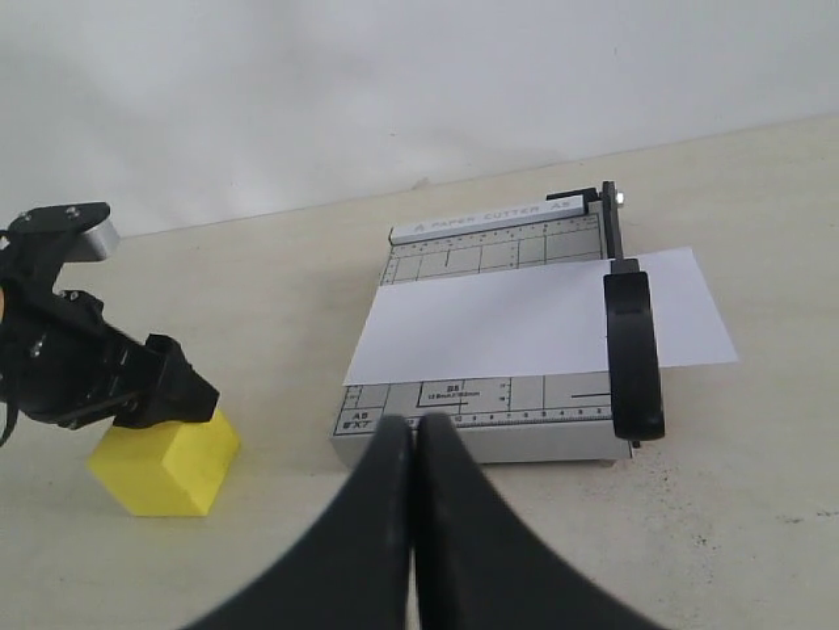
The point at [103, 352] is 142 millimetres above the work surface.
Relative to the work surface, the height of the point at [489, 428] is 37 millimetres.
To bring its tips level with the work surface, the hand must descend 233 millimetres.
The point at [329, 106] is 111 millimetres above the work surface.
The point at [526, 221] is 39 millimetres above the work surface.
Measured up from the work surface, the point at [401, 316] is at 38 millimetres.
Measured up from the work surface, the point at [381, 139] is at 64 millimetres.
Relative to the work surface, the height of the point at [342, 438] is 37 millimetres.
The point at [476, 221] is 43 millimetres above the work surface.
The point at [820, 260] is 0 millimetres above the work surface.
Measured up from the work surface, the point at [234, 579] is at 0 millimetres.
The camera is 327 millimetres above the work surface.
